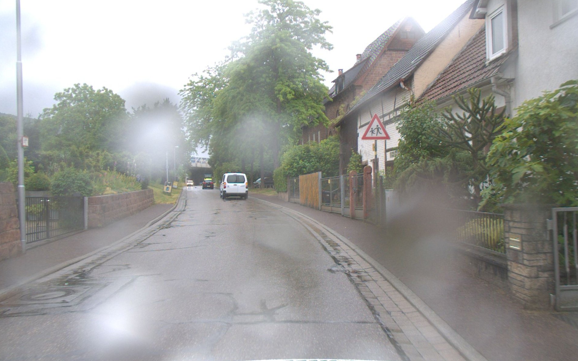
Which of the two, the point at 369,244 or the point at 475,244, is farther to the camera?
the point at 369,244

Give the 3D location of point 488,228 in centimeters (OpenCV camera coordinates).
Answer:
(298, 69, 729)

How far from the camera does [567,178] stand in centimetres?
612

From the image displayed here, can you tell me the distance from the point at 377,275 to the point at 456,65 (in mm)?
11868

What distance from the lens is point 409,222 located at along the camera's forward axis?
10.9 m

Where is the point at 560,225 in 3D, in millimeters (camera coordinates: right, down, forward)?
(3354, 532, 6034)

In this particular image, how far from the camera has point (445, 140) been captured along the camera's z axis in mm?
9706

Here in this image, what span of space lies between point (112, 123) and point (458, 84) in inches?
1053

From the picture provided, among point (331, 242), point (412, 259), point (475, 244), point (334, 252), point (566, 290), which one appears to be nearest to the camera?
point (566, 290)

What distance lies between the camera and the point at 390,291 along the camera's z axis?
652cm

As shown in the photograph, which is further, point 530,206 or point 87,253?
point 87,253

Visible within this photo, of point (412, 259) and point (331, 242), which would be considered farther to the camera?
point (331, 242)

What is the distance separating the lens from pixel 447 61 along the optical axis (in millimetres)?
18499

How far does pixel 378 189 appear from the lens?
14.2 m

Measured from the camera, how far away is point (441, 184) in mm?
11135

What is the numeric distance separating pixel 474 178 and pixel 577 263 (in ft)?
11.2

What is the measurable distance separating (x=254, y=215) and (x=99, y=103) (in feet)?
190

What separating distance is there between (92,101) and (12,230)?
211 ft

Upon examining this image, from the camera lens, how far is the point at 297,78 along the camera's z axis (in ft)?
138

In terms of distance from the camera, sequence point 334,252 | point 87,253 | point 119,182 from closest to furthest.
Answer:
point 334,252 → point 87,253 → point 119,182

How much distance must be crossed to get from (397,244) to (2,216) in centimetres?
786

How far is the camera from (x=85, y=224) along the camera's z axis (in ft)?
50.1

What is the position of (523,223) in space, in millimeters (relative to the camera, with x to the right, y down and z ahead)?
(2643, 461, 5508)
